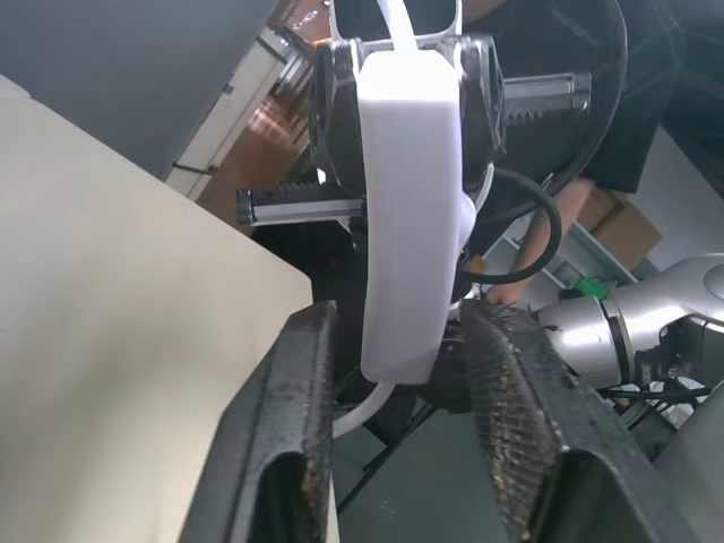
<question>I'd like the distance from the camera to the spot at pixel column 586, row 329.</question>
<answer>10.8 inches</answer>
<question>How far is it from the spot at pixel column 226, row 130 over to the spot at pixel column 475, row 364?</question>
<answer>44.3 inches</answer>
<question>whats closer to the camera the spot at pixel column 223, row 328 or the spot at pixel column 143, row 522</question>
<answer>The spot at pixel column 143, row 522</answer>
<question>depth of the spot at pixel column 437, row 301</question>
<answer>3.4 inches</answer>
<question>What's the depth to the spot at pixel column 587, row 350?</question>
<answer>10.6 inches</answer>
<question>camera to the spot at pixel column 226, row 130 distance pls</question>
<answer>42.8 inches</answer>
<question>camera to the spot at pixel column 475, row 364 distance pls</question>
<answer>3.3 inches</answer>
<question>Estimate how far the spot at pixel column 586, row 329 lies from the spot at pixel column 587, row 350 in the physical scene.</question>
<answer>0.5 inches</answer>
